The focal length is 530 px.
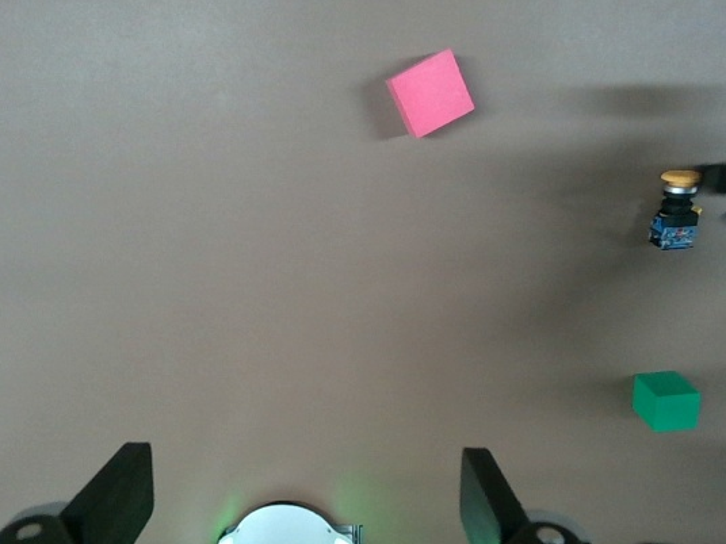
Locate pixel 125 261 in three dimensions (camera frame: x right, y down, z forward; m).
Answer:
(-0.273, -0.012, 0.591)

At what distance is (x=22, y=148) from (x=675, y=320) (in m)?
0.77

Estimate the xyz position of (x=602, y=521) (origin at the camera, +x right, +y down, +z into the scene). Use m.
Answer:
(0.331, 0.347, 0.732)

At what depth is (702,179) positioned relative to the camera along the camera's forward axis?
58.0cm

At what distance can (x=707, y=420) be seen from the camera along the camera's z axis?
68.2 cm

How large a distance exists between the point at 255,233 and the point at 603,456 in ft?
1.75

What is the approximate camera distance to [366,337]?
0.63m

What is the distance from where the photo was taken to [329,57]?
528mm

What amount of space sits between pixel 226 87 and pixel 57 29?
0.575 ft

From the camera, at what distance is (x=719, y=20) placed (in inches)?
20.81

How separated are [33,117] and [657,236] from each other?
0.68 meters

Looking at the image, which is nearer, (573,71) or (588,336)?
(573,71)

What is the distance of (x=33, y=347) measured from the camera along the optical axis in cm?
62.3

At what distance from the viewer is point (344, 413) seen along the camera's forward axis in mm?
665

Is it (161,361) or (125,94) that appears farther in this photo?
(161,361)

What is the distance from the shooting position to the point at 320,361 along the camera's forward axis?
2.100 ft

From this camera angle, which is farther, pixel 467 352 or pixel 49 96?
pixel 467 352

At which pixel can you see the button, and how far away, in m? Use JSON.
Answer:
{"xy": [679, 210], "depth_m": 0.563}
